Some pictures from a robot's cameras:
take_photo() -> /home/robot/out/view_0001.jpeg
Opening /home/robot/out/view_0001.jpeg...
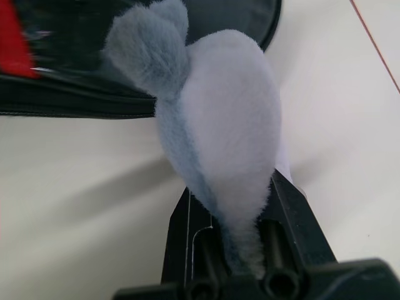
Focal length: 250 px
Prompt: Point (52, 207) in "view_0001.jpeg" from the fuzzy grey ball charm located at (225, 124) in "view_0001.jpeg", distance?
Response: 9.2 cm

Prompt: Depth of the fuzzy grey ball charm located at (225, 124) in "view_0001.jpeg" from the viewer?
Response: 6.1 cm

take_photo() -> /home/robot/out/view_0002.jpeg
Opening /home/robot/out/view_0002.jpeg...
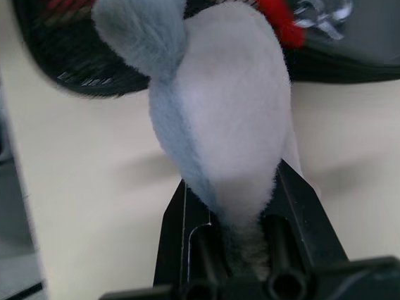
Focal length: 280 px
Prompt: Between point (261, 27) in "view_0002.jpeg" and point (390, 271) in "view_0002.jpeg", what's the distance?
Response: 5.6 cm

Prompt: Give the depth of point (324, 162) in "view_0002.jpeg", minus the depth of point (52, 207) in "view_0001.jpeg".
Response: 4.1 cm

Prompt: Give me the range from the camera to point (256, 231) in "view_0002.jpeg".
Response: 6.6 cm

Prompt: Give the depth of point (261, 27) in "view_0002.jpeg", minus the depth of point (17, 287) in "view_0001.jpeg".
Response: -3.6 cm

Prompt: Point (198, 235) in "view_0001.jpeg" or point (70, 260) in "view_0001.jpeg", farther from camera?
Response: point (70, 260) in "view_0001.jpeg"

